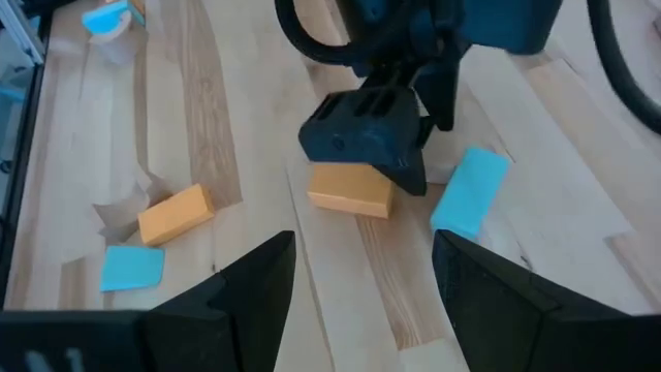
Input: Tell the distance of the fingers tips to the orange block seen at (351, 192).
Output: Around 134 millimeters.
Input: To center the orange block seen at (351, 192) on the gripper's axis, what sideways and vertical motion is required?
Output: 2 millimeters right, 32 millimeters down.
